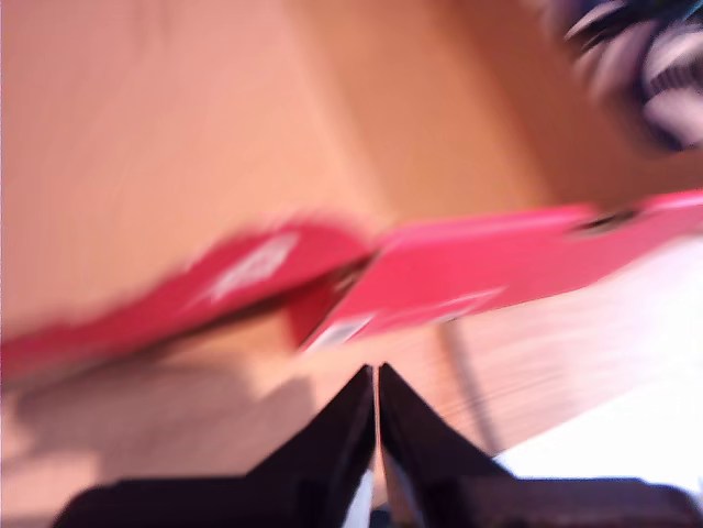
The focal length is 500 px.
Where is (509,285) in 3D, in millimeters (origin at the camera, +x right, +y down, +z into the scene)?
(68, 5, 234)

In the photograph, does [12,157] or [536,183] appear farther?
[536,183]

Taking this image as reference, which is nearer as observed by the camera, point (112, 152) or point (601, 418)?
point (112, 152)

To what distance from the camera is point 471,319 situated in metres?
0.285

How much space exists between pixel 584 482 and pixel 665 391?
1.030 ft

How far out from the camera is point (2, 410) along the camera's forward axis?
0.605ft

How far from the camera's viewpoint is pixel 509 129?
34.6 centimetres

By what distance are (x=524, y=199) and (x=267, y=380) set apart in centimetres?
20.5

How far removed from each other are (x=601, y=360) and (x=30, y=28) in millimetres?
330

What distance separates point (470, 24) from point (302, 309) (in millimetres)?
271

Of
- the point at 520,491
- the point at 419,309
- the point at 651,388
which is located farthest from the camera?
the point at 651,388

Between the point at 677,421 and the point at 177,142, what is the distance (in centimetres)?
32.4

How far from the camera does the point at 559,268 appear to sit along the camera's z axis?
0.234 meters

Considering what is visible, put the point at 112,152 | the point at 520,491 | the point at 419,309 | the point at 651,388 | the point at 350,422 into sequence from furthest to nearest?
the point at 651,388, the point at 419,309, the point at 112,152, the point at 350,422, the point at 520,491

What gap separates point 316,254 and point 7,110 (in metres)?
0.129

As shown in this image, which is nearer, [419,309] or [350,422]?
[350,422]

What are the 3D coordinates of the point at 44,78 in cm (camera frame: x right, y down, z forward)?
(-11.1, -6.8, 17.3)

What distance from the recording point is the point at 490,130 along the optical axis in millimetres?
345

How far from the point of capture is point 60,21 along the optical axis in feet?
0.594

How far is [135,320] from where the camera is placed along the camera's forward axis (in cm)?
11.6

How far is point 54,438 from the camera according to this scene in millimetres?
186

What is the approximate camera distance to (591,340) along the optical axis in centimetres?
31.3

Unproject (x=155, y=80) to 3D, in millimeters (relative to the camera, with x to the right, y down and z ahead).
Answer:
(-70, -65, 168)
